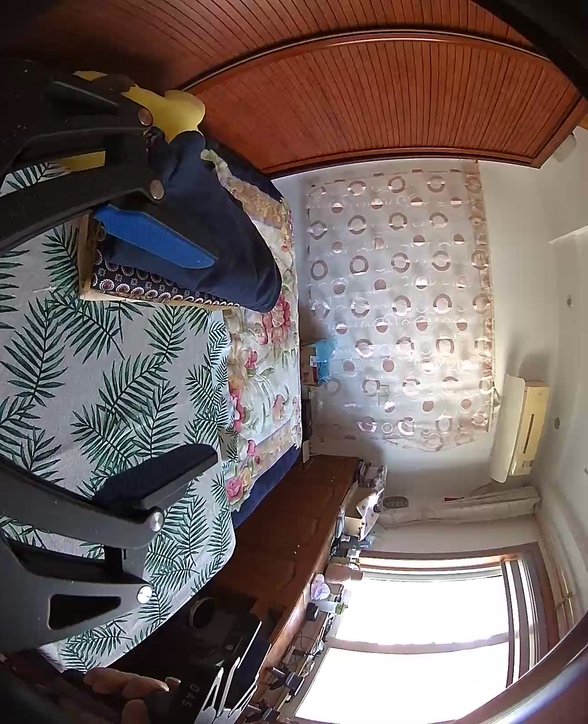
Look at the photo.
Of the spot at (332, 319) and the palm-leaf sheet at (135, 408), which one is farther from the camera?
spot at (332, 319)
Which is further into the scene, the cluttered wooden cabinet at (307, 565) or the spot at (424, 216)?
spot at (424, 216)
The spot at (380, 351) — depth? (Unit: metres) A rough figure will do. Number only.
2.0
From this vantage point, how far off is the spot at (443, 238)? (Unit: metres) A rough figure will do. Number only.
1.6
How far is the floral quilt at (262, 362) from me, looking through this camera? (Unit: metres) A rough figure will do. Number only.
1.2
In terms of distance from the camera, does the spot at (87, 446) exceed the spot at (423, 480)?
no
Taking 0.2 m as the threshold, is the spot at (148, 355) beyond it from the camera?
yes
